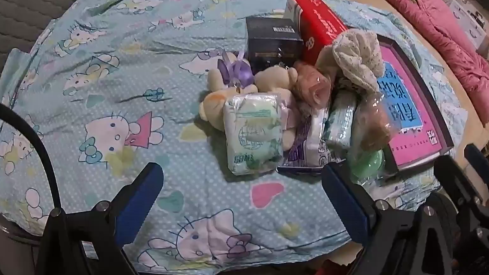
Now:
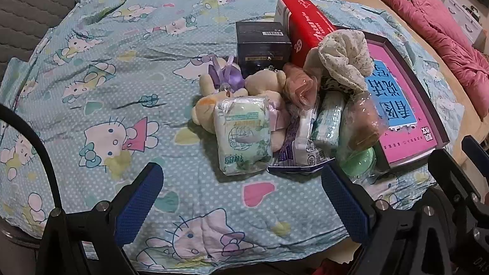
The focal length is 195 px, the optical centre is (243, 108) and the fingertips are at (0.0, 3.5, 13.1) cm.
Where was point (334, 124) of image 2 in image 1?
[347, 124]
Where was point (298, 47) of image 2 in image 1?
[310, 44]
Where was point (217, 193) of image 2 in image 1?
[225, 194]
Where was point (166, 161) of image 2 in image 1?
[171, 158]
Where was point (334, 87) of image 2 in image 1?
[346, 87]
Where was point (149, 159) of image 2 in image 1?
[153, 156]
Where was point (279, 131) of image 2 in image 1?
[290, 130]
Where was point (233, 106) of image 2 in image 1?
[244, 103]
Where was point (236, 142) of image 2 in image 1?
[247, 141]
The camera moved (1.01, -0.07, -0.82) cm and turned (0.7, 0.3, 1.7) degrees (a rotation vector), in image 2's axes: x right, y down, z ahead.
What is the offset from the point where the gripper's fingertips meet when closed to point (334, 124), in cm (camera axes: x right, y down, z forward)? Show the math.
Same point in image 1: (347, 124)
Lens distortion: too large to triangulate
Depth by eye: about 18.6 cm
Right of the camera: about 9.5 cm
Down from the camera: about 1.6 cm
From the fingertips = (right, down, depth) - fingertips = (9.5, 1.6, 18.6) - (0.0, 3.5, 13.1) = (9.5, -1.9, 5.5) cm
Between the fingers? no
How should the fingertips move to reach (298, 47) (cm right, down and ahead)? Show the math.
Same point in image 1: (310, 44)
Lens distortion: small
With the camera's turn undone = (310, 44) rotated by (-0.7, -0.3, -1.7) degrees = (307, 45)
Parallax in x = 307 - 298 = 9 px, too small to triangulate
Depth by eye: about 23.9 cm
Right of the camera: about 7.2 cm
Down from the camera: about -8.0 cm
From the fingertips = (right, down, depth) - fingertips = (7.2, -8.0, 23.9) - (0.0, 3.5, 13.1) = (7.2, -11.5, 10.8) cm
Between the fingers? no
